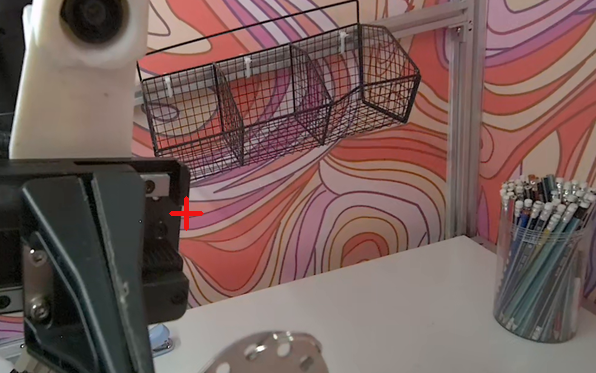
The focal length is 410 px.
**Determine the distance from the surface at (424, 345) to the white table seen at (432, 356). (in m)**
about 0.020 metres

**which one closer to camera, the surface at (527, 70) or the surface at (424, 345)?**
the surface at (424, 345)

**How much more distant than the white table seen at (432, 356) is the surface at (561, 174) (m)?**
about 0.118 metres

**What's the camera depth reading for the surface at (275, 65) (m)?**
about 0.671 metres

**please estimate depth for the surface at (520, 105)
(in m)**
about 0.766 metres

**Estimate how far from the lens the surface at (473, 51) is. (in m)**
about 0.794 metres

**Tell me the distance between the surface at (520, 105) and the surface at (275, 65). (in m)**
about 0.384 metres

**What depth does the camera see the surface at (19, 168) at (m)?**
about 0.128 metres

